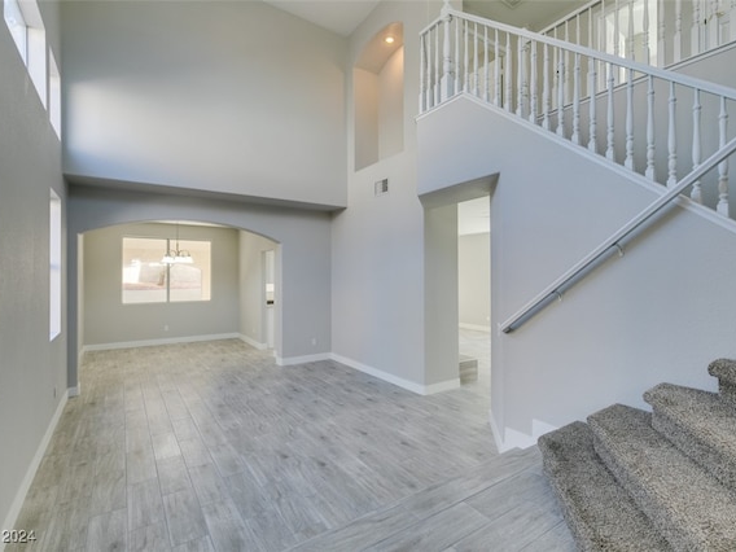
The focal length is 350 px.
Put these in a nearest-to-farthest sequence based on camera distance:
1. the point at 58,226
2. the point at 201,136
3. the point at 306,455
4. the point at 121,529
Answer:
1. the point at 121,529
2. the point at 306,455
3. the point at 58,226
4. the point at 201,136

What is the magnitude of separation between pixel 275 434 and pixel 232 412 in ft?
2.79

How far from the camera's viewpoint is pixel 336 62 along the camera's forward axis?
241 inches

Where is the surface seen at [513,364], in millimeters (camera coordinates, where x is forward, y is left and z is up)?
(2840, -1200, -728)

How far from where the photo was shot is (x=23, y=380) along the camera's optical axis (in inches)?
98.1

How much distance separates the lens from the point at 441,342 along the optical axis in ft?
15.3

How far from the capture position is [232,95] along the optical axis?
5.16 m

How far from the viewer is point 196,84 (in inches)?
193

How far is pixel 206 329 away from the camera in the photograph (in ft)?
28.4

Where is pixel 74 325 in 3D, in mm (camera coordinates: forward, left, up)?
(4672, 3826, -651)

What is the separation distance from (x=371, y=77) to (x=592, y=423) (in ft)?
20.5

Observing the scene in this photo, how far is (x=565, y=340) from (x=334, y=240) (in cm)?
463

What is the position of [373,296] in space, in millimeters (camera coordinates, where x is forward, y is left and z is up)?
(5476, -98, -314)

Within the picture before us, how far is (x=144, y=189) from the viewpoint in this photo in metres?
4.96

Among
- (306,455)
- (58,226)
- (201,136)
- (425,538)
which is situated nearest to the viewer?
(425,538)

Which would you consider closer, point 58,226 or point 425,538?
point 425,538

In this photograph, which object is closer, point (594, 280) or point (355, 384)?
point (594, 280)

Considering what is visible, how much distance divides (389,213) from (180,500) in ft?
13.1

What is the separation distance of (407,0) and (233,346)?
23.2 ft

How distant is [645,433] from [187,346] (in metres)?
8.17

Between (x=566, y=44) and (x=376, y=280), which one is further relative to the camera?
(x=376, y=280)

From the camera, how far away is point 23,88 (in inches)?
99.2

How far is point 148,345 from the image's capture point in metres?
7.90
